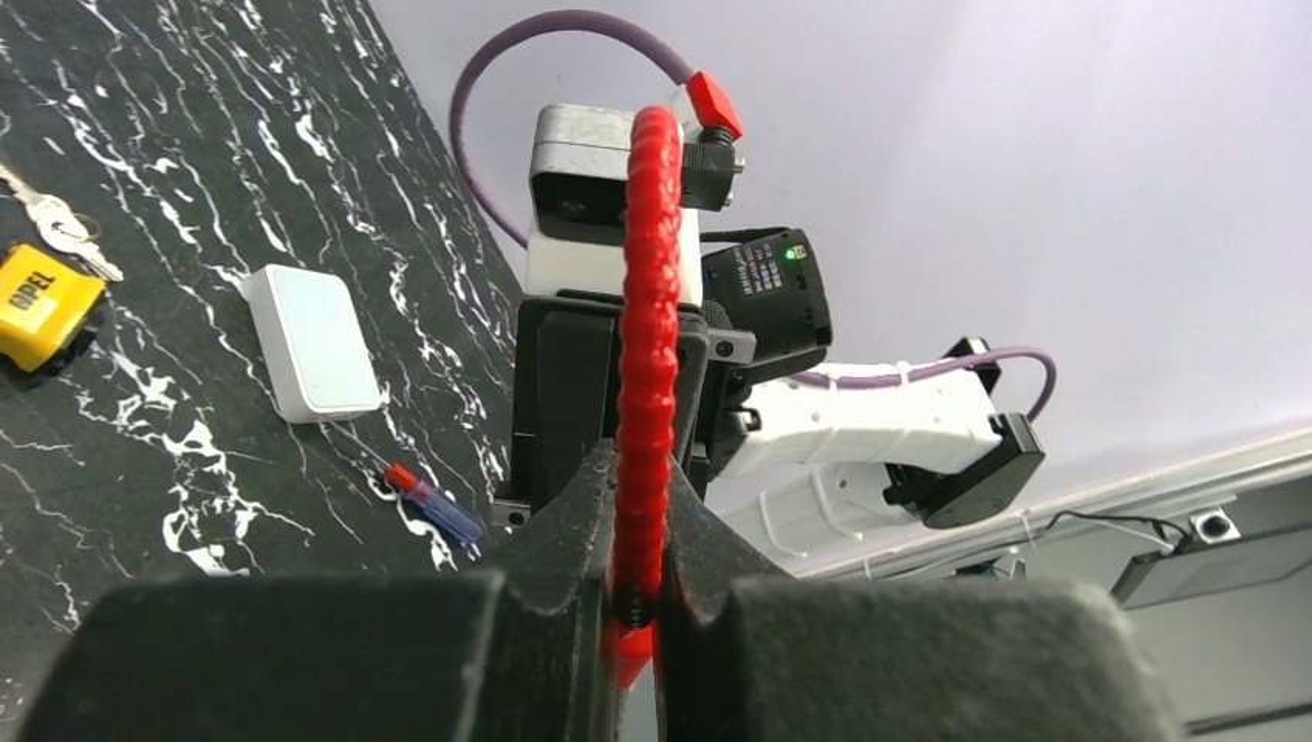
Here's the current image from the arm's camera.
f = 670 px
Q1. At a 3 cm opening, is the white box seen at (302, 309) too wide for the gripper fingers?
A1. Yep

Q2. is the screwdriver seen at (449, 517) down or up from the white box seen at (302, 309) in the photo? one word answer
A2. down

Q3. Considering only horizontal position, should the screwdriver seen at (449, 517) be moved right or left to be centred in the frame?
A3. right

